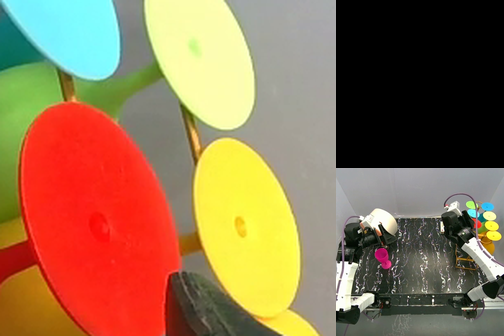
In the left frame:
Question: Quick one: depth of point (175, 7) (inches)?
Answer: 10.9 inches, roughly.

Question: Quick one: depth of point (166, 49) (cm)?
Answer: Roughly 26.1 centimetres from the viewpoint.

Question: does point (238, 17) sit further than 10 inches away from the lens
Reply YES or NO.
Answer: YES

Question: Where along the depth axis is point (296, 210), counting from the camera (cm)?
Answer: The depth is 43.3 centimetres.

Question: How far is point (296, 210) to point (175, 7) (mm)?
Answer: Roughly 200 millimetres in a straight line.

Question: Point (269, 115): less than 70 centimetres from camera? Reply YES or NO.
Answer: YES

